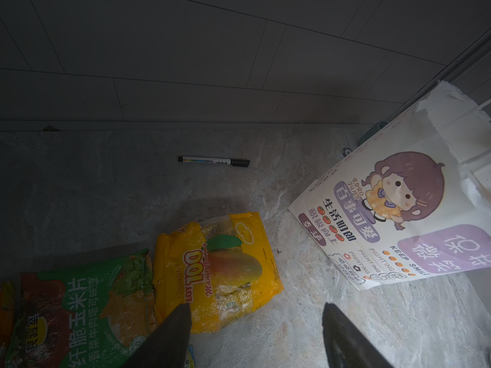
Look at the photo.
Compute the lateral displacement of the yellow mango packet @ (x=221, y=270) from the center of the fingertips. 4.6 centimetres left
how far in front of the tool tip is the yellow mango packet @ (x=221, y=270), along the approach 14.6 centimetres
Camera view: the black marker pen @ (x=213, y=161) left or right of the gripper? left
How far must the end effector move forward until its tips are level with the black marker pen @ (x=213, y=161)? 33.4 centimetres
